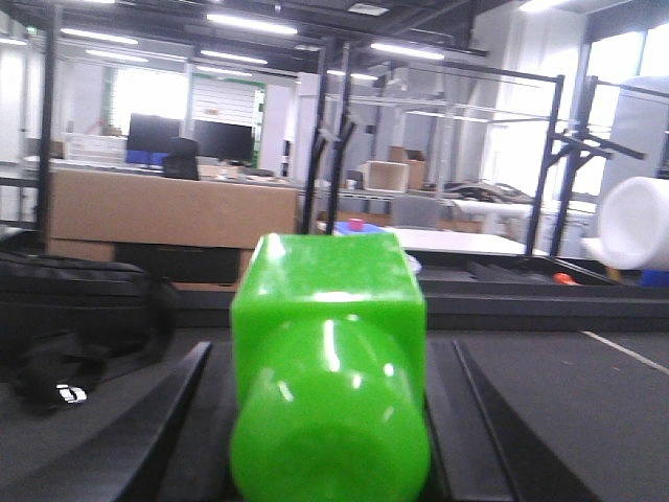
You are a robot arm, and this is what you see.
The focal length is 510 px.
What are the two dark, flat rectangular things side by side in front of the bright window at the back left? They look like computer monitors.
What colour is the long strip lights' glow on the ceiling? White
What distance is the green block located at [328, 417] from the camera at? Tell me briefly. 3.2 inches from the camera.
Which of point [370, 352] and point [477, 270] is the camera farther from? Tell me briefly. Point [477, 270] sits farther back.
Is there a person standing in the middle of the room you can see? No, nobody is there.
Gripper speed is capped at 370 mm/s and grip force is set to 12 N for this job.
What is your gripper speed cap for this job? 370 mm/s
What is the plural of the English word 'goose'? Geese
